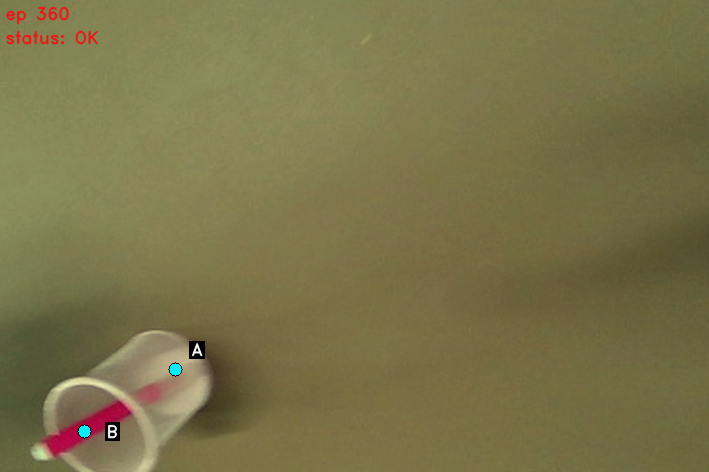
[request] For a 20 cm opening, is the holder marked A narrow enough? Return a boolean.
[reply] true
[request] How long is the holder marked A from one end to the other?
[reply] 13.0 cm
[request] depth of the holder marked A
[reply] 49.5 cm
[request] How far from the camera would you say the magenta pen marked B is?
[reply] 46.8 cm
